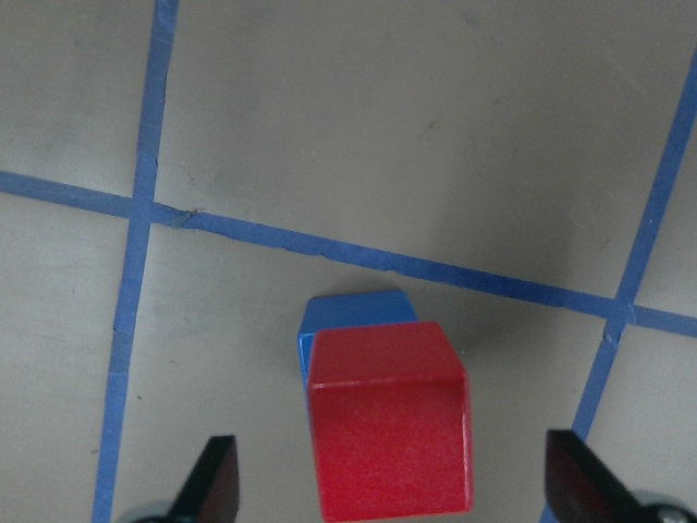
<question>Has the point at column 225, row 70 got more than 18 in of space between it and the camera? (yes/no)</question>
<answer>no</answer>
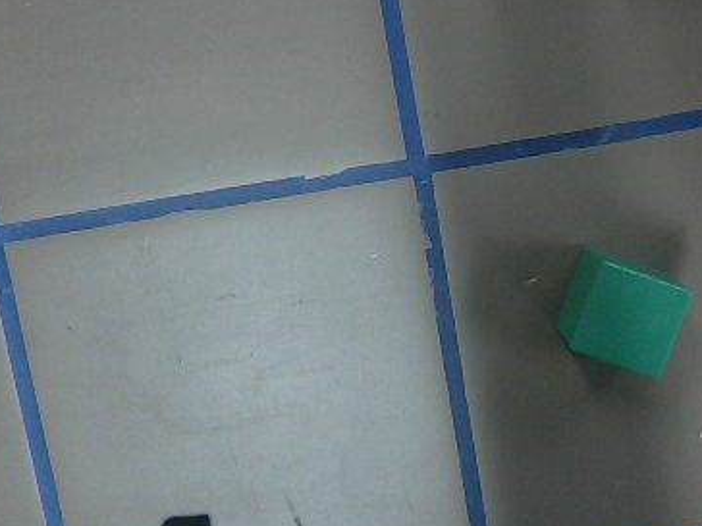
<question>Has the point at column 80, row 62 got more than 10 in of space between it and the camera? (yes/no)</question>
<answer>yes</answer>
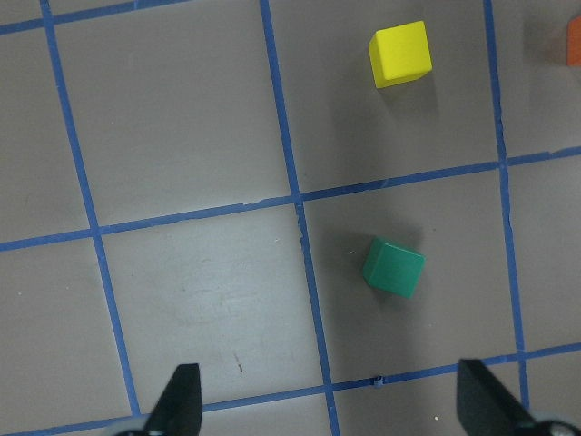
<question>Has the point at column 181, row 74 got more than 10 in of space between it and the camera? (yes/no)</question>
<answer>yes</answer>
